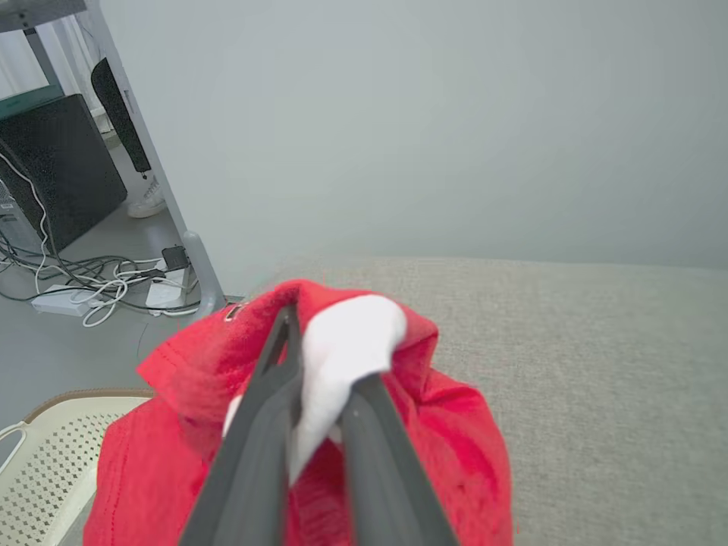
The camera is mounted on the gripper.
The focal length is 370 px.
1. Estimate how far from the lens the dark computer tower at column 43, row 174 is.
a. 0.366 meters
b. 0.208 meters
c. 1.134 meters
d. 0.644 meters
c
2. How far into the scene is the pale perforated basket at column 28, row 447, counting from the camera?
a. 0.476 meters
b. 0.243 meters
a
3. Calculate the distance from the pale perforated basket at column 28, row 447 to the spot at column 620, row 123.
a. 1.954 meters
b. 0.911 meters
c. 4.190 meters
b
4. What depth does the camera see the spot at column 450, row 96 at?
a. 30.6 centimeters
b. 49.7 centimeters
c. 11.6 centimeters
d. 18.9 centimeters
b
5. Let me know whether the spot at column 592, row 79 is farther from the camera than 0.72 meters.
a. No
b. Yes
a
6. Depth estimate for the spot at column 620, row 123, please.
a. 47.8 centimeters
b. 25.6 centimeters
a
